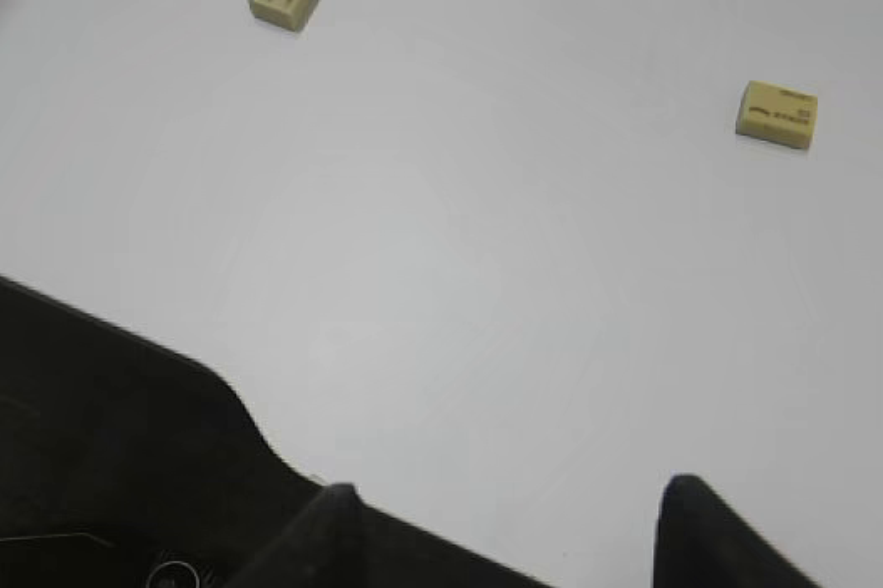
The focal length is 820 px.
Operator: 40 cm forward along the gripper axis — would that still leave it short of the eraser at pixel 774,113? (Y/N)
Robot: N
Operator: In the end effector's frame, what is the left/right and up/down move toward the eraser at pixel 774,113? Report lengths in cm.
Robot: It's 11.7 cm right and 2.6 cm up in the gripper's frame.
